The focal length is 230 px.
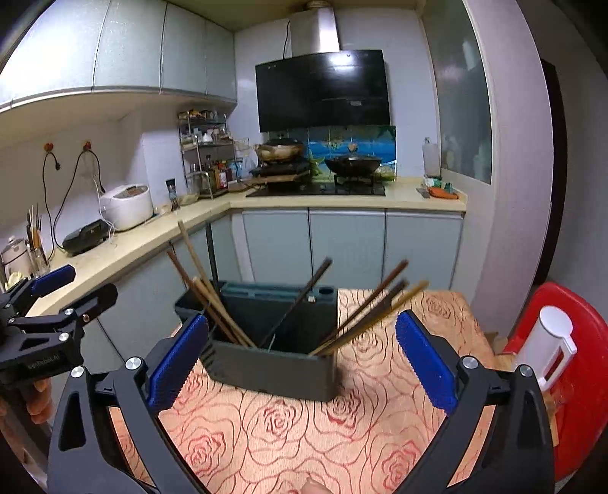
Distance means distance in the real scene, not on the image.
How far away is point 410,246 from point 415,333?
1042 millimetres

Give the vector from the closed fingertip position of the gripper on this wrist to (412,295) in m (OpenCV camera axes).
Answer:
(0.085, -0.001, 0.036)

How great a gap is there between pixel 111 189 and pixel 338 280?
1.442m

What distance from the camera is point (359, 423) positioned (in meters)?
0.251

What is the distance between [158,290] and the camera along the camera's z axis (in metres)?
0.771

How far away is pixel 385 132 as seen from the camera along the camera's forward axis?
4.299 ft

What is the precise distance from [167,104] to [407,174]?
1.595 metres

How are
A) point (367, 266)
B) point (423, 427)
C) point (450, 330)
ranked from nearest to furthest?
point (423, 427)
point (450, 330)
point (367, 266)

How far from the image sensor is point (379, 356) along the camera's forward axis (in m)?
0.361

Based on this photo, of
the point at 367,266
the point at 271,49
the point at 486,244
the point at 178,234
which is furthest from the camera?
the point at 271,49

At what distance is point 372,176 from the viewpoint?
4.172ft

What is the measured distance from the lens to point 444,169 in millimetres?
1162

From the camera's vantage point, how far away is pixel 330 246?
114.7cm

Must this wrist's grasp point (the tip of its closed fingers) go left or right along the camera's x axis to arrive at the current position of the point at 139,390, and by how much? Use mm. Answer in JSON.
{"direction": "left", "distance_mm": 54}

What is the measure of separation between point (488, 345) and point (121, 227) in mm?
1394

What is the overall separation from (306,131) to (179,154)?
853mm

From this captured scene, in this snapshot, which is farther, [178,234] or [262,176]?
[262,176]

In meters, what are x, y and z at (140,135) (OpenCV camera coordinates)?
(-0.889, -0.631, 0.946)

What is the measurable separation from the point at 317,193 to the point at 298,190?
0.140 metres

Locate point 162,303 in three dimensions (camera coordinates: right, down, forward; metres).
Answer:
(-0.553, 0.210, 0.790)

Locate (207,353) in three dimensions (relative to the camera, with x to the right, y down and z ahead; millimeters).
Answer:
(-137, 151, 296)

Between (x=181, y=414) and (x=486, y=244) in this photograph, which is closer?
(x=181, y=414)

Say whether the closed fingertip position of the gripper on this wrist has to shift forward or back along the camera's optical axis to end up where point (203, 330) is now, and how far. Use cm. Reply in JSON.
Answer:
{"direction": "back", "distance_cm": 2.6}

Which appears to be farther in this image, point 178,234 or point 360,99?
point 360,99

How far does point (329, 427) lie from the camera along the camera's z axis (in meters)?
0.251

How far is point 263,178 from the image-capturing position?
1.221 metres

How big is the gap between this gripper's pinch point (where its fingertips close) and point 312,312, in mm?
147
